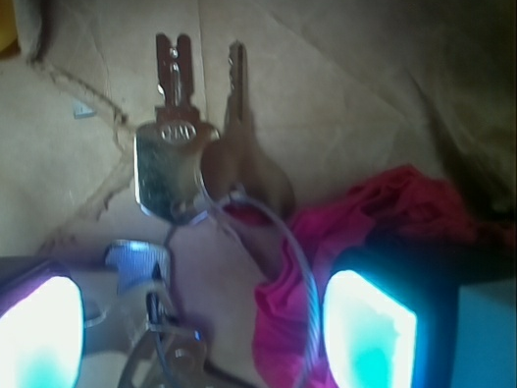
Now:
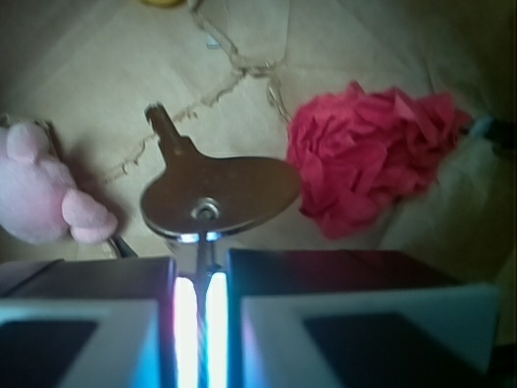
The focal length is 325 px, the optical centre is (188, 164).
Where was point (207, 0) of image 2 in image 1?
[59, 39]
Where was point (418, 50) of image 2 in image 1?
[412, 82]
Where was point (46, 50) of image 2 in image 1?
out of view
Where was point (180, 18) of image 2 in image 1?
[23, 73]
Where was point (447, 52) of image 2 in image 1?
[468, 84]
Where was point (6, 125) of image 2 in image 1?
out of view
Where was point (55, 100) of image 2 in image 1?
out of view
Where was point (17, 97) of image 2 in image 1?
out of view
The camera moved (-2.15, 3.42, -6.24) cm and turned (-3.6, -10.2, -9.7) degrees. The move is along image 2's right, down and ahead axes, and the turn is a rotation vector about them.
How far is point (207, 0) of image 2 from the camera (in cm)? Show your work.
Same point in image 1: (59, 39)
Lens distortion: small
With the camera's turn undone = (59, 39) rotated by (3.6, 10.2, 9.7) degrees = (143, 7)
Disparity in x = 143 − 207 = -64 px
Pixels from centre = 143 − 188 = -45 px
Depth = (focal length × move right − pixels from centre × move ahead) ÷ disparity = (325 × (-2.15) − (-45) × (-6.24)) ÷ (-64) = (-698.75 − 280.8) ÷ (-64) = -979.55 ÷ (-64) = 15.3 cm
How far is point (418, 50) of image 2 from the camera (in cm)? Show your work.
Same point in image 1: (412, 82)
Lens distortion: too large to triangulate
Estimated depth ≈ 13.3 cm
